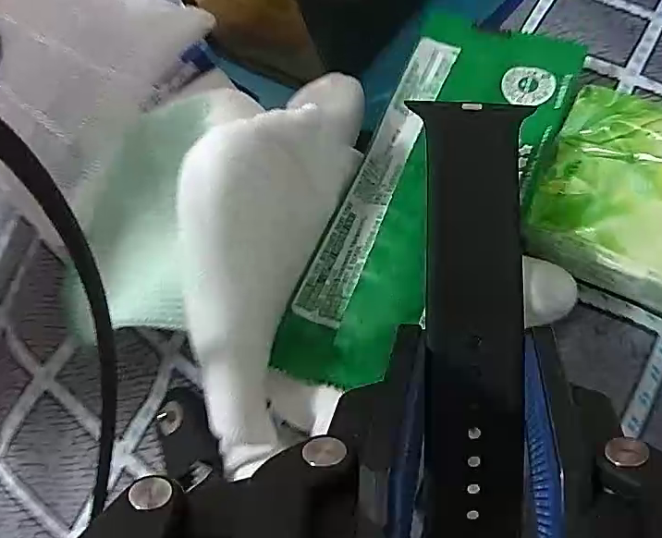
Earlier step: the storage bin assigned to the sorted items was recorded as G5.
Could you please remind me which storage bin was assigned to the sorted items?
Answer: Bin G5
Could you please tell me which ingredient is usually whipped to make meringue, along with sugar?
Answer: Egg whites
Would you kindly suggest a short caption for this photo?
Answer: Gripper above a cluttered patterned cloth
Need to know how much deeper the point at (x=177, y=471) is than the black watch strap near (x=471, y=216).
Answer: My estimate is 4.2 cm.
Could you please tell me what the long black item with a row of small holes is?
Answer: A watch strap
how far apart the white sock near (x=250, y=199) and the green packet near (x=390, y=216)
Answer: I'd say 3.8 cm.
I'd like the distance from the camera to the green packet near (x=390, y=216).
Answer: 14.5 cm.
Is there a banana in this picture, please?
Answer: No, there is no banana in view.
